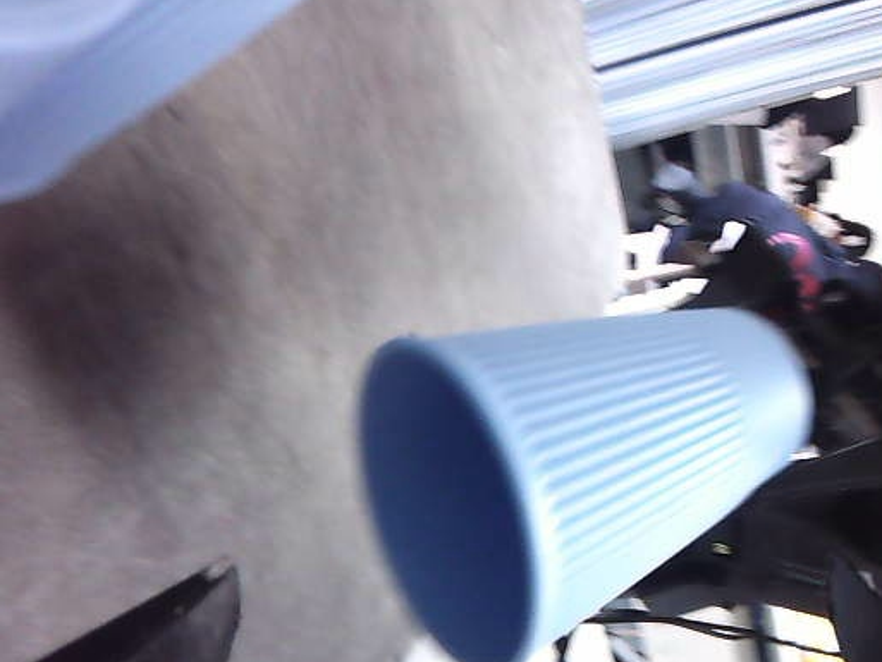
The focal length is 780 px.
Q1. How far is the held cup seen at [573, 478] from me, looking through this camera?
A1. Approximately 14.1 centimeters

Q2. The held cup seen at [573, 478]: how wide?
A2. Approximately 6.2 centimeters

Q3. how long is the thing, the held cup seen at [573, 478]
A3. Approximately 10.4 centimeters

